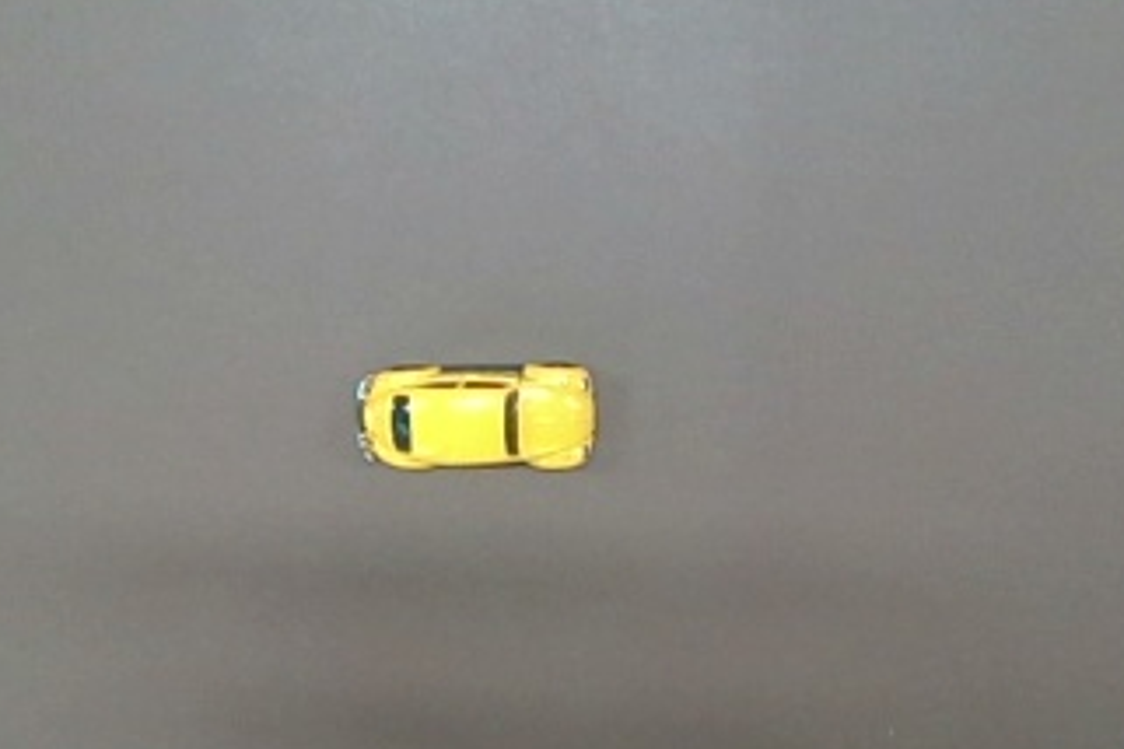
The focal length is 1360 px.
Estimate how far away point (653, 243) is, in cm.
62.2
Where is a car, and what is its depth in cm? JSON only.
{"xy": [428, 418], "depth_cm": 60.8}
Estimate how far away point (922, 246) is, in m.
0.618
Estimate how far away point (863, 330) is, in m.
0.627
